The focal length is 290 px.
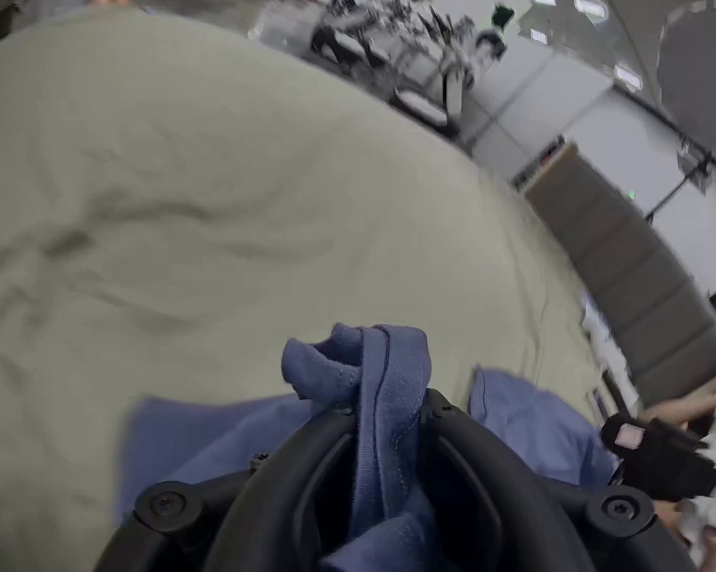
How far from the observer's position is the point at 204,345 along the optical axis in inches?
7.09

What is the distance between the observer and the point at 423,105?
85.36 inches

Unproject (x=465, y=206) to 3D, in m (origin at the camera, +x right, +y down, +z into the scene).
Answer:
(0.242, -0.180, 0.615)

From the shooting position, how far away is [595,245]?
82.5 cm

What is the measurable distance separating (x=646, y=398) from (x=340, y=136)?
1.118 metres

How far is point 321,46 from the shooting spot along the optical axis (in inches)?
108.59

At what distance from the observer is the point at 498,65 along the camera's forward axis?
9.573ft

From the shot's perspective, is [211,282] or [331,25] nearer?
[211,282]

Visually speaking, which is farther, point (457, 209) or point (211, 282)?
point (457, 209)

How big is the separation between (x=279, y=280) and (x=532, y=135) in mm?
3180

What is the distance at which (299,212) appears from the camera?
12.20 inches

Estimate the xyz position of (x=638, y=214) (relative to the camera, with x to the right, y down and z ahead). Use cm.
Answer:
(97.6, -24.0, 68.2)

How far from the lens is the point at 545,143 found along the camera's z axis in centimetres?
220.2

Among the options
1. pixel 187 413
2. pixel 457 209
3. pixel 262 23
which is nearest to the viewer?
pixel 187 413

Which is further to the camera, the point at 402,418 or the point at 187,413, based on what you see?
the point at 187,413

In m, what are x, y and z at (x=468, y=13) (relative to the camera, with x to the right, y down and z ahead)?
(1.900, -5.232, 3.656)

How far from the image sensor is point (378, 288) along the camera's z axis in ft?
0.992

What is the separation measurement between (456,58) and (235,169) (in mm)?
2451

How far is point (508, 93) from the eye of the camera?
8.915ft

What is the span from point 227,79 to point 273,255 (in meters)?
0.415

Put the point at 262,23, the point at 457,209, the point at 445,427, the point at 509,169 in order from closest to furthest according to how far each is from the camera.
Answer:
the point at 445,427 → the point at 457,209 → the point at 509,169 → the point at 262,23

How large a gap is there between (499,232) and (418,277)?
0.409 m

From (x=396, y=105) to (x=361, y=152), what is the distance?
2.214m
